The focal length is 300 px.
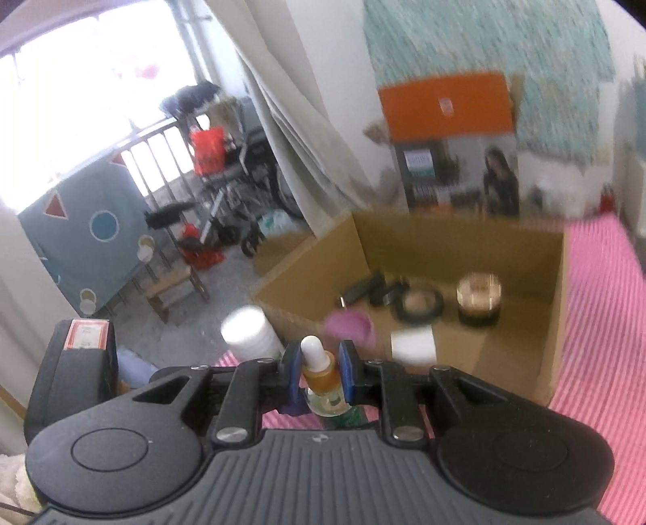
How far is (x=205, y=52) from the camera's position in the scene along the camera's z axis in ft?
6.144

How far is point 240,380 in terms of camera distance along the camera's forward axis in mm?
80

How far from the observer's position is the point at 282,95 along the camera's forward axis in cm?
105.2

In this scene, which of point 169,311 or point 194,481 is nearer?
point 194,481

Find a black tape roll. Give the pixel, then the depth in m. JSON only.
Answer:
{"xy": [420, 301], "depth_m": 0.379}

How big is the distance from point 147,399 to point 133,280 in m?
2.166

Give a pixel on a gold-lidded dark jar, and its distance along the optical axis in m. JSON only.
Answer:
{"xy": [479, 301], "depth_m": 0.301}

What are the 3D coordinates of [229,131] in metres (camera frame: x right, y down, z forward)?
(-0.721, -1.132, 2.107)

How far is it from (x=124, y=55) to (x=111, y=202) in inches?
46.42

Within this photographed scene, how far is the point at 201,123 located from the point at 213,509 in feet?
8.309

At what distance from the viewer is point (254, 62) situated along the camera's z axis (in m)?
0.961

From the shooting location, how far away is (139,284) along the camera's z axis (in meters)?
1.867

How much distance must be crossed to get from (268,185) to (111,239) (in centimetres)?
112.6

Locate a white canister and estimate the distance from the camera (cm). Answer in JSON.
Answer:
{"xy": [248, 335], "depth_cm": 28.3}

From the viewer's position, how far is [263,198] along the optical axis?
1.678 metres

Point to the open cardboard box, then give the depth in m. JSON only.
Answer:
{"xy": [525, 323], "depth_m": 0.295}

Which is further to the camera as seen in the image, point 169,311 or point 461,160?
point 169,311

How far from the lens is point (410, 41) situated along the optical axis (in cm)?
115.4

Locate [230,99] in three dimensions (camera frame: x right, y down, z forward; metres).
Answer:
(-0.733, -1.432, 2.067)

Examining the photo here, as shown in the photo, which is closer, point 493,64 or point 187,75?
point 493,64

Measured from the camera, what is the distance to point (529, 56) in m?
0.853
